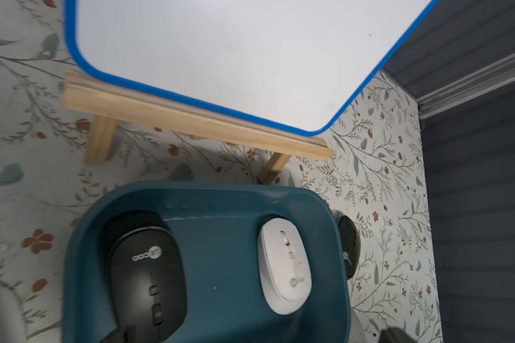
(1) width of the white mouse located at (285, 274)?
Solution: about 0.058 m
(2) What's the depth to the black mouse located at (139, 250)?
Solution: about 0.196 m
(3) So which is further, the white mouse located at (285, 274) or the wooden easel located at (113, 103)?
Solution: the white mouse
